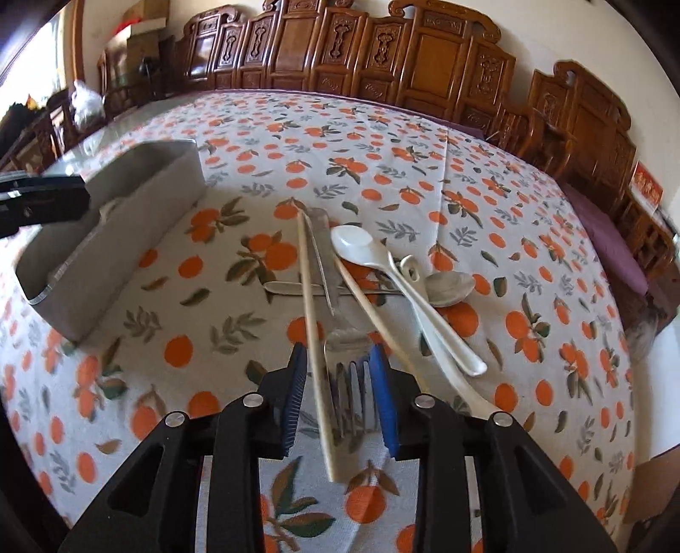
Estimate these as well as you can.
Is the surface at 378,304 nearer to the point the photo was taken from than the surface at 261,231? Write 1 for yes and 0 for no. 1
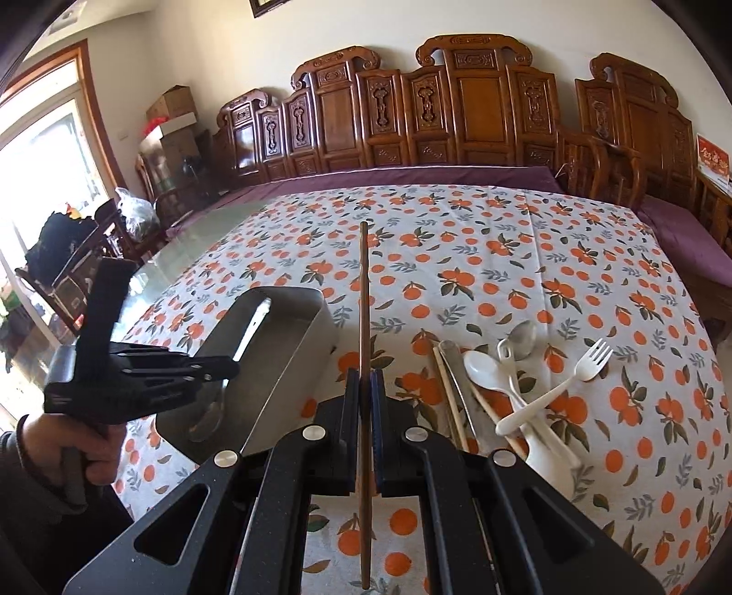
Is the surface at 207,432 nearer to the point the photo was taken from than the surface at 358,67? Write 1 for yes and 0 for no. 1
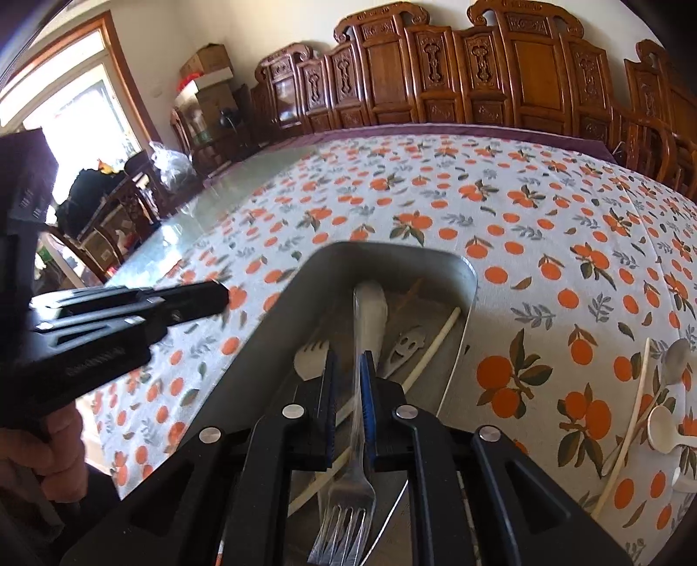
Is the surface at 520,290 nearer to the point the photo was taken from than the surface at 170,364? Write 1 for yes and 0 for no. 1
